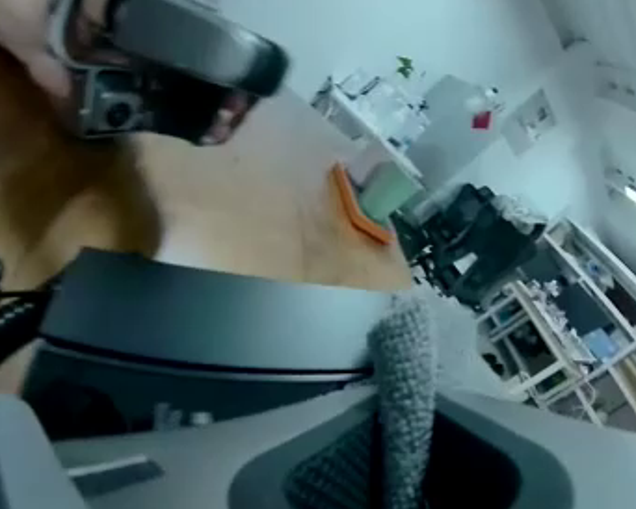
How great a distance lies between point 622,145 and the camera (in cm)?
198.4

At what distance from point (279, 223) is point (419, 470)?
0.259 m

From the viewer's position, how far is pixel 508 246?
1459 mm

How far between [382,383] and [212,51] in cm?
14.3

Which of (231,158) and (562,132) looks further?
(562,132)

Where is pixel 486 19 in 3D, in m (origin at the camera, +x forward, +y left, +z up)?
(1.752, -1.370, 2.206)

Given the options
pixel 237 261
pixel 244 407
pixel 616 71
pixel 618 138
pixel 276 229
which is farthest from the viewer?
pixel 618 138

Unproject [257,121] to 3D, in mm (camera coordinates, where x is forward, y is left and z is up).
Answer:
(431, 103, 205)

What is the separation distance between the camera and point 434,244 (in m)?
2.184

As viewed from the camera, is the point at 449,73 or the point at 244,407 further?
the point at 449,73

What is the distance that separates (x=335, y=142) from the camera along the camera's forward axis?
69.9cm

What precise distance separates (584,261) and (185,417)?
14.623ft

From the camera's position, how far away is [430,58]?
2.041m

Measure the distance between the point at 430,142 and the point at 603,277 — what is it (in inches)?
125.98

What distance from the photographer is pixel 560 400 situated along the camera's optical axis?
2146 mm

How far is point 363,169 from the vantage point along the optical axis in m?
0.481

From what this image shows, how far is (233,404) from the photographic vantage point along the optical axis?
0.094 metres

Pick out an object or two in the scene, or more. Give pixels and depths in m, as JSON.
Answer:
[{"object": "phone", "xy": [198, 318], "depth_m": 0.108}, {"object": "cloth", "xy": [408, 402], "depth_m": 0.079}]
